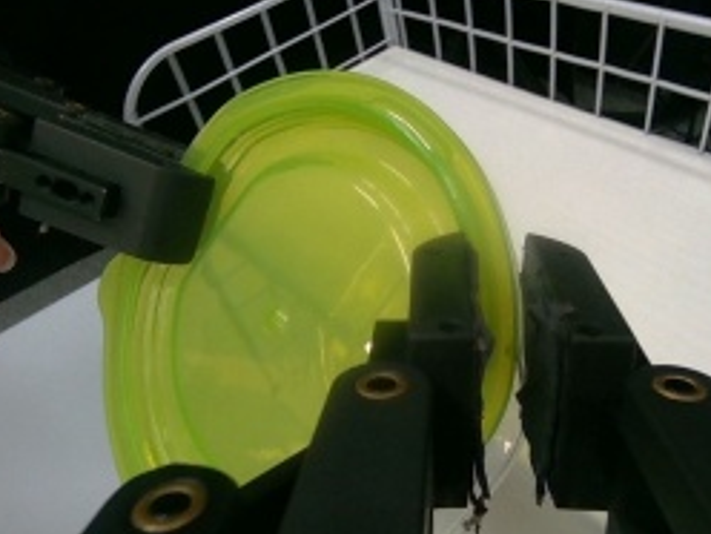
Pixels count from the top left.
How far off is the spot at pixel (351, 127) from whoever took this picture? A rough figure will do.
14 cm
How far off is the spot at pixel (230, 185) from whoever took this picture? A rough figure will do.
15 cm
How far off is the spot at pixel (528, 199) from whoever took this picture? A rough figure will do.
24 cm
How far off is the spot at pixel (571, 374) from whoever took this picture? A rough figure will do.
7 cm
